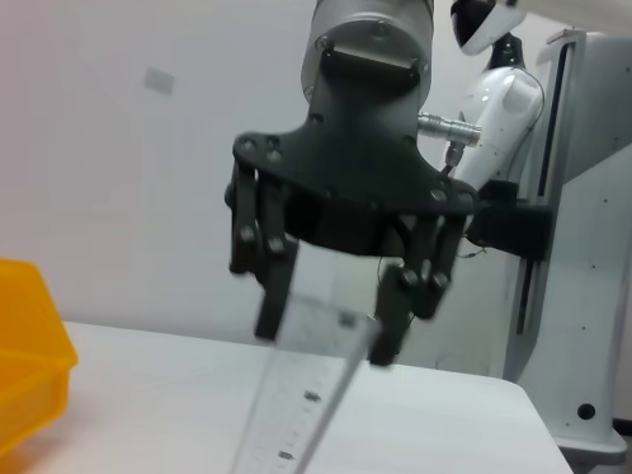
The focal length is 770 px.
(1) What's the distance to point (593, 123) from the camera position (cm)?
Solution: Point (593, 123) appears at a camera distance of 194.5 centimeters.
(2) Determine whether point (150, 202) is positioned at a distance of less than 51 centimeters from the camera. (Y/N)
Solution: N
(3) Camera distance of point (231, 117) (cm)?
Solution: Relative to the camera, point (231, 117) sits at a depth of 80.2 centimeters.
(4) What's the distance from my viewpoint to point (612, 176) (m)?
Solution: Measured from the camera, point (612, 176) is 1.934 meters away.
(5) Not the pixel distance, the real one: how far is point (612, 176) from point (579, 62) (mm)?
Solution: Taking depth into account, point (612, 176) and point (579, 62) are 285 millimeters apart.
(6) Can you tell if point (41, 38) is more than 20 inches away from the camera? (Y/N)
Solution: Y
